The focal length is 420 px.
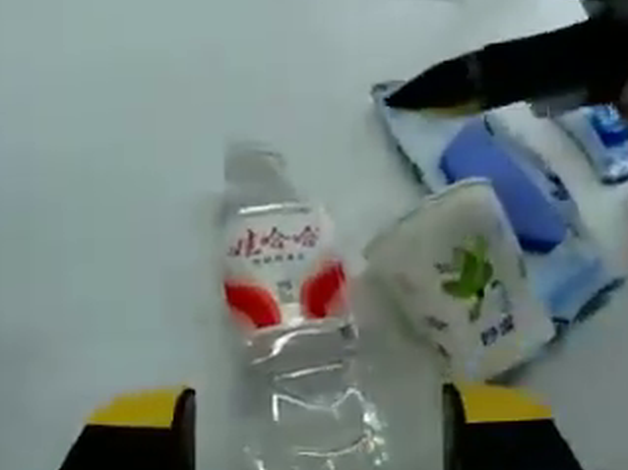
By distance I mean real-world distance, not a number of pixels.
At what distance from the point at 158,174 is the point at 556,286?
9.72 inches

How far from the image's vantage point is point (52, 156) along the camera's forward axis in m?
0.227

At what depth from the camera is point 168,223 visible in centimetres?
21.6

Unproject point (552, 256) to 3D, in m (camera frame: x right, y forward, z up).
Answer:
(0.157, 0.244, -0.016)

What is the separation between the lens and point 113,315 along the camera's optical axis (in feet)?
0.596

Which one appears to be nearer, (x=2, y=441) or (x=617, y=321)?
(x=2, y=441)

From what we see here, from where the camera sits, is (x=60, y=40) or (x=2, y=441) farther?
(x=60, y=40)

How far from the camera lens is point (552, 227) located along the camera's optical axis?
25.3 centimetres

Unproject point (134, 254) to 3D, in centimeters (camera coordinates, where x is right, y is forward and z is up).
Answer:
(-9.2, 20.2, -1.1)

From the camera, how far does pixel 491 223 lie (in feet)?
0.562

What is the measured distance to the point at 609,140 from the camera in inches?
12.89

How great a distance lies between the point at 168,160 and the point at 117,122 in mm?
53

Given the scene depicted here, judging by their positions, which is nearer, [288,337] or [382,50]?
[288,337]

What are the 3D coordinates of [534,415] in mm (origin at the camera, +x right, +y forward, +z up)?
(54, 86, -45)

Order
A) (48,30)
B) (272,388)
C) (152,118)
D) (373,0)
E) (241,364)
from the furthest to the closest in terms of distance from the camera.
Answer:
(373,0)
(48,30)
(152,118)
(241,364)
(272,388)

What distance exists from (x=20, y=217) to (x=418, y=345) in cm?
23.1

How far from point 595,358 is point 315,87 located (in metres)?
0.277

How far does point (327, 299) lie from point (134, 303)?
100 millimetres

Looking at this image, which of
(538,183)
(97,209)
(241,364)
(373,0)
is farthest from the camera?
(373,0)

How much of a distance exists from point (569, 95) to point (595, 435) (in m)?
0.188

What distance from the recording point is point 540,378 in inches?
7.84

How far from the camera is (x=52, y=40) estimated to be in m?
0.299

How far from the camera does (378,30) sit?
0.387 meters
